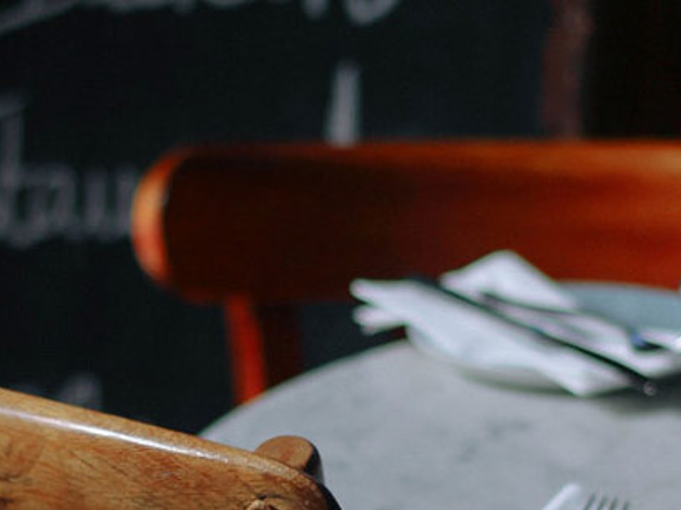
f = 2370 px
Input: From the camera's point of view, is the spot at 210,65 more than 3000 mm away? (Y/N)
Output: N.
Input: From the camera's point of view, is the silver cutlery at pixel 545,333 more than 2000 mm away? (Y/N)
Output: N.
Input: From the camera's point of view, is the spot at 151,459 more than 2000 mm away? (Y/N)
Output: N.
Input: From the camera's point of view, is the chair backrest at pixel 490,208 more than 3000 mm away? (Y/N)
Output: N.
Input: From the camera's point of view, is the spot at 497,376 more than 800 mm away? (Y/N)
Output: Y.
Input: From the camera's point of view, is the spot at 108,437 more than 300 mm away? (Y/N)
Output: Y.
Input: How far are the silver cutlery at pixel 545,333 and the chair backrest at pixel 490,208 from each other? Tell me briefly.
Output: About 298 mm.
